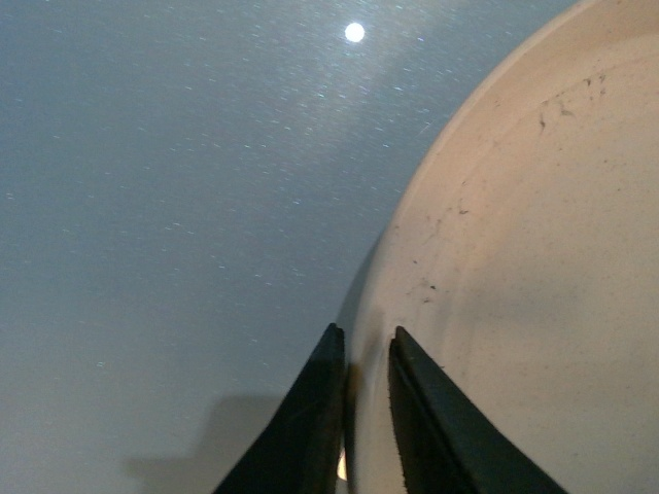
Operator: depth of the spot at pixel [586, 394]
Robot: 11.0 cm
Operator: Is the plate seen at [535, 267] at less than 20 cm from the camera?
Robot: yes
Operator: From the camera, how far is the spot at pixel [263, 133]?
Robot: 12.8 cm
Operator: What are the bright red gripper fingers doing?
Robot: The gripper fingers are black, not bright red, and they are at the rim of the pale object.
Operator: In this picture, how far from the camera is the spot at pixel [624, 442]?
Robot: 11.1 cm
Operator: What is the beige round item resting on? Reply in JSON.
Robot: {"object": "beige round item", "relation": "on", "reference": "grey-blue speckled surface"}
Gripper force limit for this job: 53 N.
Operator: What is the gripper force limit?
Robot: 53 N
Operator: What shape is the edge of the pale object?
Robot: Its edge is a smooth curve, as on something round.
